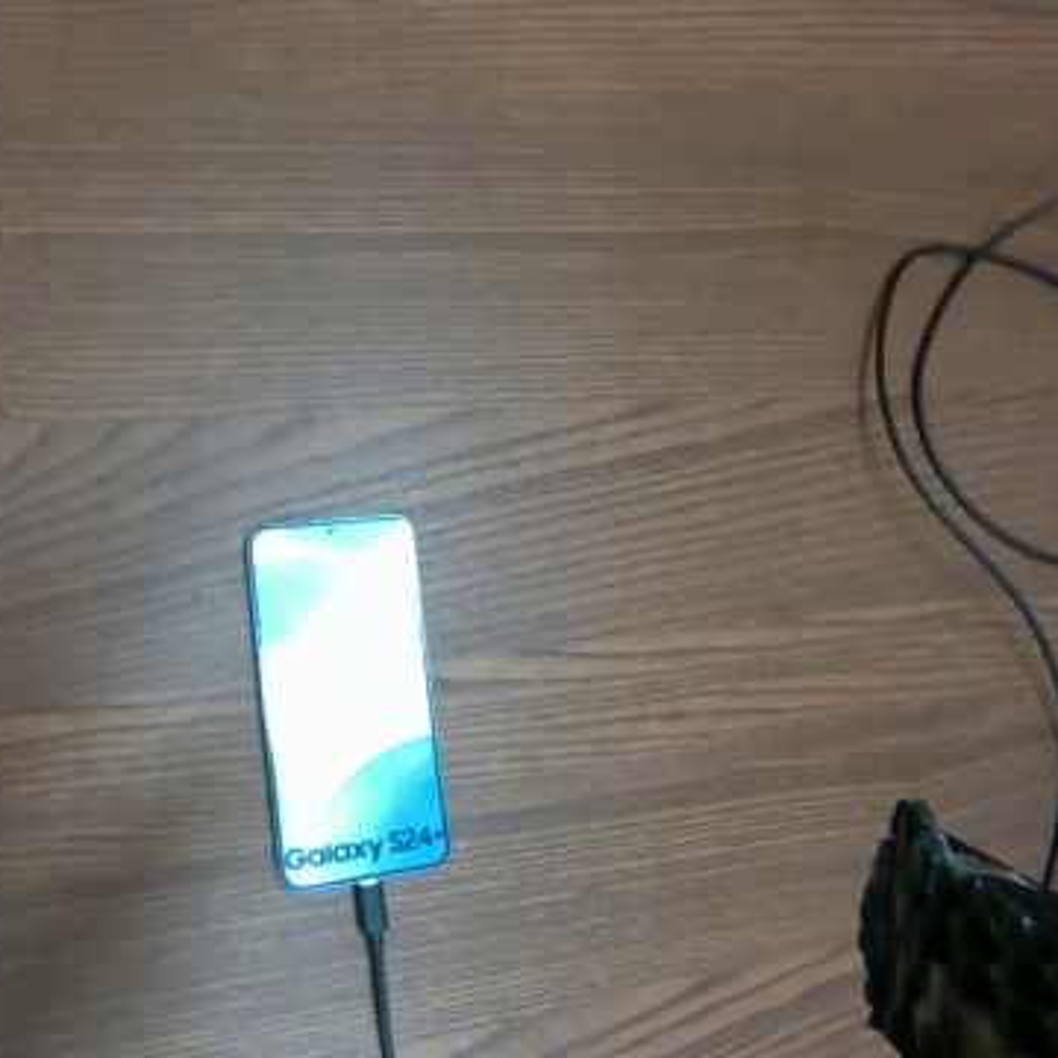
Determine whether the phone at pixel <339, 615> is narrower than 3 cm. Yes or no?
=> No
